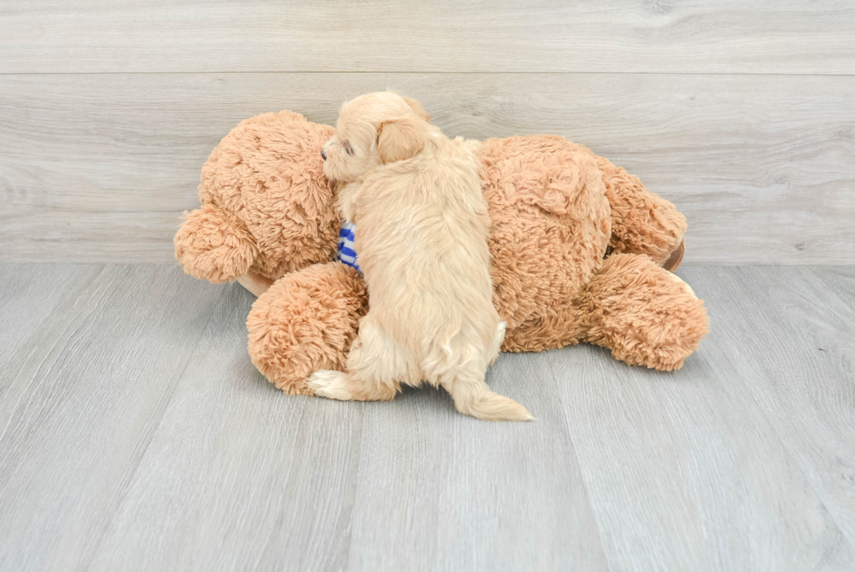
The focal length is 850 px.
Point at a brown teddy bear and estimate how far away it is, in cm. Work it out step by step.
Position in the image: (536, 251)
Endpoints: (179, 233), (702, 303)
Span in pixels = √((702 − 179)² + (303 − 233)²) = 528 px
Real span ≈ 43.7 cm
Depth = focal length × real span ÷ span in pixels = 850 × 43.7 ÷ 528 = 70.4 cm
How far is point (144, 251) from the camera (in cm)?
87.4
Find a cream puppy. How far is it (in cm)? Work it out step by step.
Position in the image: (415, 259)
Endpoints: (386, 92), (457, 409)
Span in pixels = √((457 − 386)² + (409 − 92)²) = 325 px
Real span ≈ 24.5 cm
Depth = focal length × real span ÷ span in pixels = 850 × 24.5 ÷ 325 = 64.1 cm
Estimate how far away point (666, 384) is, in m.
0.700
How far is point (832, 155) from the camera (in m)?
0.823
